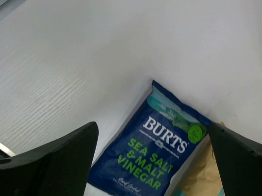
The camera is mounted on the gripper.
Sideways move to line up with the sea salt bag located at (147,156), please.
Left by 0.5 inches
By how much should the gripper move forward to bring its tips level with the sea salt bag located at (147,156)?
1.9 inches
